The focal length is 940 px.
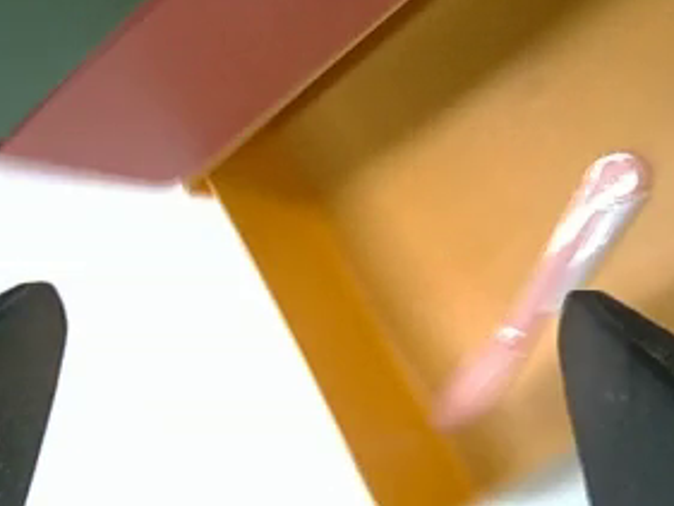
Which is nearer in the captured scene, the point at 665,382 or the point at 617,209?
the point at 665,382

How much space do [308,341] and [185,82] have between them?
0.279ft

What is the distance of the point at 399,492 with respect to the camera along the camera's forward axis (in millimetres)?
263

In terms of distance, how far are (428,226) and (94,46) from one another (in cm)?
14.2

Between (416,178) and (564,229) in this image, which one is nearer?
(564,229)

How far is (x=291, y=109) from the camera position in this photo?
0.342 meters

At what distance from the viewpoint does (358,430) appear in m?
0.267

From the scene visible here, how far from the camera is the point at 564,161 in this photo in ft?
0.967

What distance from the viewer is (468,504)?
0.286m

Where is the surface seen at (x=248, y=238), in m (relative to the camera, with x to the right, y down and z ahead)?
(-0.026, -0.005, 0.282)

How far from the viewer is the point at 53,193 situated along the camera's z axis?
0.394 meters

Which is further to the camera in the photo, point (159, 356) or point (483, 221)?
point (159, 356)

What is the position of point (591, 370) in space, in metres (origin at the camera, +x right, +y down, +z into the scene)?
(0.036, 0.017, 0.135)

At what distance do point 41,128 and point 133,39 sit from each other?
0.034 m

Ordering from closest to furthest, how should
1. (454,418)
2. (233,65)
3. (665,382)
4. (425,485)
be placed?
(665,382) < (233,65) < (425,485) < (454,418)

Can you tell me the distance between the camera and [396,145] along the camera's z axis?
0.322 m

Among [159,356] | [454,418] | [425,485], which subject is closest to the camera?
[425,485]

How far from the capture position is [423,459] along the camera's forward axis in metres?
0.286

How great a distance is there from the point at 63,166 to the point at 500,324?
143 millimetres

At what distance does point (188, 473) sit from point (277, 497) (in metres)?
0.039

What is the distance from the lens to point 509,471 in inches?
11.64

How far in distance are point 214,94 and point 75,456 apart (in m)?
0.197

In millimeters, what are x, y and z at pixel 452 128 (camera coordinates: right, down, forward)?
(39, -42, 312)
